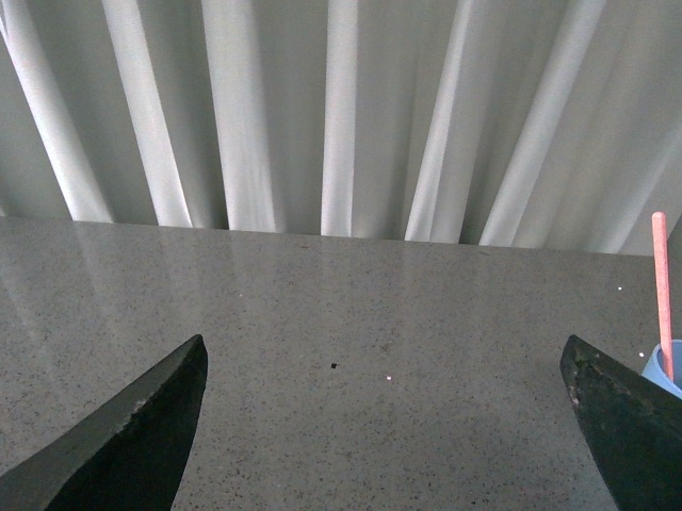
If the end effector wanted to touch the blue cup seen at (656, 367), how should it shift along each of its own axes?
9.4 inches to the right / 6.6 inches down / 6.5 inches forward
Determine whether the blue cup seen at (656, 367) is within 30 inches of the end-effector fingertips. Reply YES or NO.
YES
